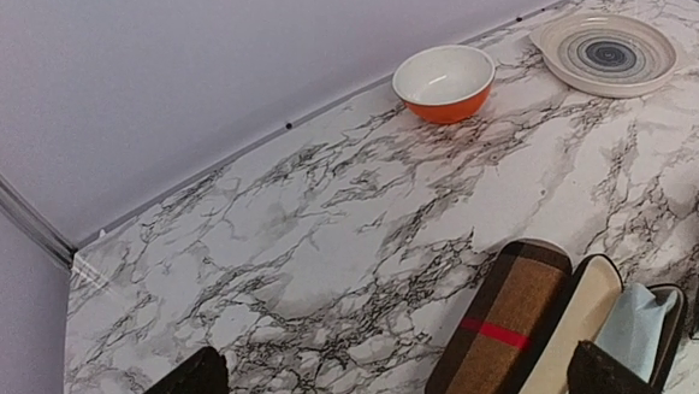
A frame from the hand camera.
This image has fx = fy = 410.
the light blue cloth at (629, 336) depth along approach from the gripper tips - 9.0 cm
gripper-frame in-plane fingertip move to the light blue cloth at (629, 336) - right by 15.5 cm, down by 10.9 cm
